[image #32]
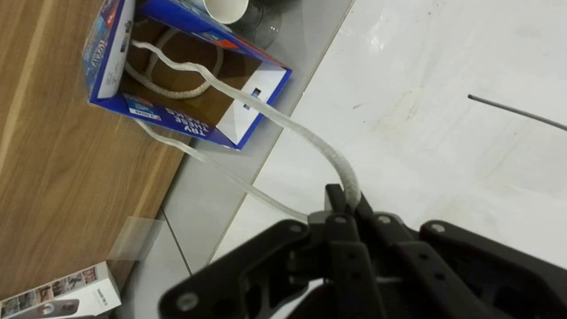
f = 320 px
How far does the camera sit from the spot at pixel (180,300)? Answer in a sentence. The camera is separated from the spot at pixel (180,300) by 8.5cm.
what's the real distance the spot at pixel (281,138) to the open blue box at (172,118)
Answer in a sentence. A straight line from the spot at pixel (281,138) to the open blue box at (172,118) would be 19.0cm long.
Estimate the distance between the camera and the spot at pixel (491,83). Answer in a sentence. By my estimate, the spot at pixel (491,83) is 35.7cm from the camera.
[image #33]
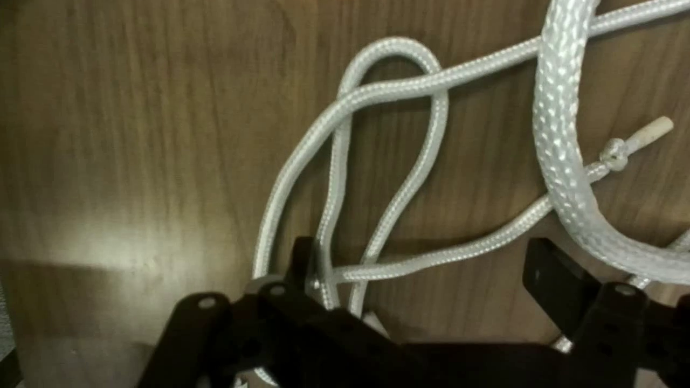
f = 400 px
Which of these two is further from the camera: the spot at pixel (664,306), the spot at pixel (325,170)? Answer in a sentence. Of the spot at pixel (664,306) and the spot at pixel (325,170), the one farther from the camera is the spot at pixel (325,170).
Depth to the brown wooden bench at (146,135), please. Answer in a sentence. The brown wooden bench at (146,135) sits 14.6cm from the camera.
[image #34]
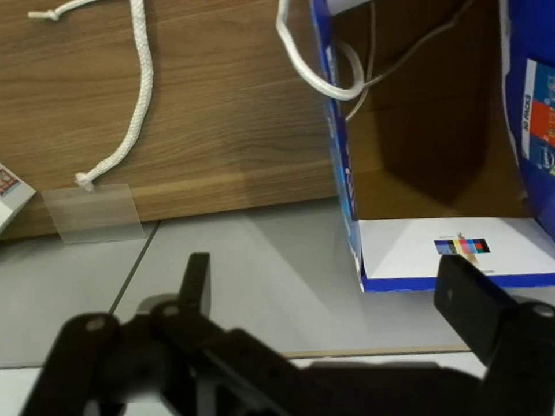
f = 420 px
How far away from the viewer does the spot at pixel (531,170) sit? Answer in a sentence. The spot at pixel (531,170) has a depth from the camera of 36.8cm.
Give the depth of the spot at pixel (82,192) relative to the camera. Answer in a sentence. From the lens, the spot at pixel (82,192) is about 58.4cm away.
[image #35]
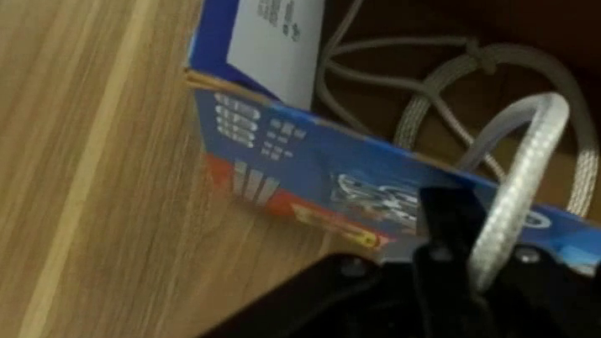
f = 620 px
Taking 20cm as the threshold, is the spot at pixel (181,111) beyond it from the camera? Yes
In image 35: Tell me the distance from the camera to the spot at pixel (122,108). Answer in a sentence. From where the picture was taken, the spot at pixel (122,108) is about 40.5cm away.
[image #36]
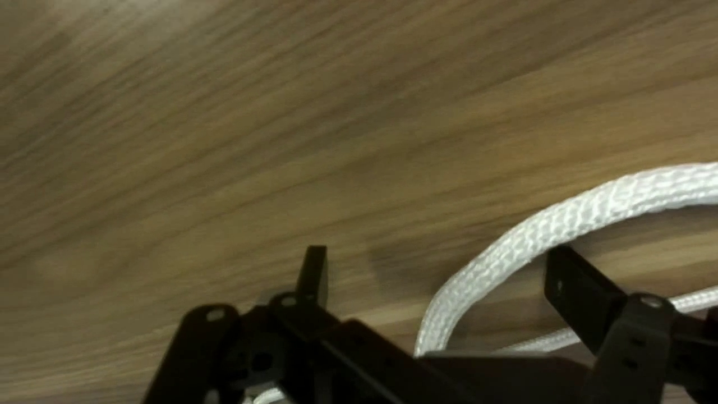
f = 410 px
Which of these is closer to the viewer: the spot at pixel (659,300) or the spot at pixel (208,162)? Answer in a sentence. Checking the spot at pixel (659,300) against the spot at pixel (208,162), the one with less depth is the spot at pixel (659,300).
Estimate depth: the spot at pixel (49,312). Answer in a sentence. The spot at pixel (49,312) is at a depth of 25.0cm.
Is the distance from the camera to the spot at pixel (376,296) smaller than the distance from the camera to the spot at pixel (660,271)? No
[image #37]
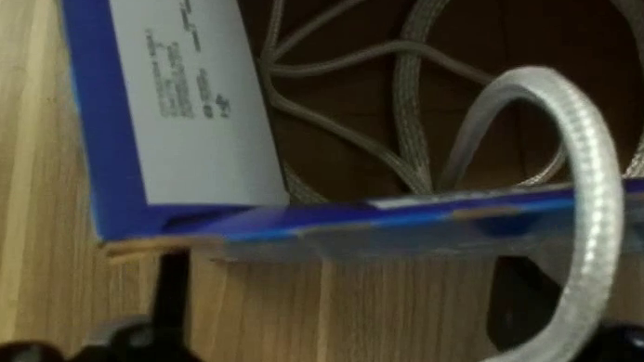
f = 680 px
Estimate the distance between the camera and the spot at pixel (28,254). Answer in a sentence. The distance between the camera and the spot at pixel (28,254) comes out to 33.4cm.
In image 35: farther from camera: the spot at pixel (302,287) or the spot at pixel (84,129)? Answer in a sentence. For the spot at pixel (302,287) versus the spot at pixel (84,129), the deeper object is the spot at pixel (84,129).
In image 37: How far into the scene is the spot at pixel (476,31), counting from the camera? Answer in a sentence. Seen from the camera, the spot at pixel (476,31) lies at a depth of 37.3cm.
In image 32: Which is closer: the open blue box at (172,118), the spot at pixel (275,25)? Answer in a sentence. Of the spot at pixel (275,25) and the open blue box at (172,118), the one nearer the lens is the open blue box at (172,118).
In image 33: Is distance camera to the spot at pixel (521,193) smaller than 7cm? No
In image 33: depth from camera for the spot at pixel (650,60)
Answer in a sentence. The distance from the camera to the spot at pixel (650,60) is 14.7cm.
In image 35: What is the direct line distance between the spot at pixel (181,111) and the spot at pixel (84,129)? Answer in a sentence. The segment joining the spot at pixel (181,111) and the spot at pixel (84,129) has a length of 6.1cm.
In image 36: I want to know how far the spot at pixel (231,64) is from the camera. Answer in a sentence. The photo places the spot at pixel (231,64) at a depth of 15.7cm.
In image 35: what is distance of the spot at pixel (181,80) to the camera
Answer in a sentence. The photo places the spot at pixel (181,80) at a depth of 40.8cm.
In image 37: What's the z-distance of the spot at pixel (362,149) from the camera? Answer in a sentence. By my estimate, the spot at pixel (362,149) is 35.8cm from the camera.
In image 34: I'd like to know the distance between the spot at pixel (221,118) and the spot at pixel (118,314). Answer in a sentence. The estimated distance from the spot at pixel (118,314) to the spot at pixel (221,118) is 26.3cm.
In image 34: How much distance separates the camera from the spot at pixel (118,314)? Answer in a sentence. From where the picture was taken, the spot at pixel (118,314) is about 47.2cm away.
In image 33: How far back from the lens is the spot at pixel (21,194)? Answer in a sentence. The scene depth at the spot at pixel (21,194) is 15.0cm.
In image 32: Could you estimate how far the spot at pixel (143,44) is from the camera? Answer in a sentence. The estimated depth of the spot at pixel (143,44) from the camera is 60.6cm.
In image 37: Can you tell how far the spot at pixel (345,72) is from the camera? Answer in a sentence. In camera coordinates, the spot at pixel (345,72) has a depth of 36.4cm.
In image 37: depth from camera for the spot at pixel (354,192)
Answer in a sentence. From the lens, the spot at pixel (354,192) is about 35.4cm away.
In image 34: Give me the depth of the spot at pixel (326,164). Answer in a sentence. The estimated depth of the spot at pixel (326,164) from the camera is 55.0cm.
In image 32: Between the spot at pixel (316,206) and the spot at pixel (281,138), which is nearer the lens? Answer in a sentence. Between the spot at pixel (281,138) and the spot at pixel (316,206), the one closer to the camera is the spot at pixel (316,206).
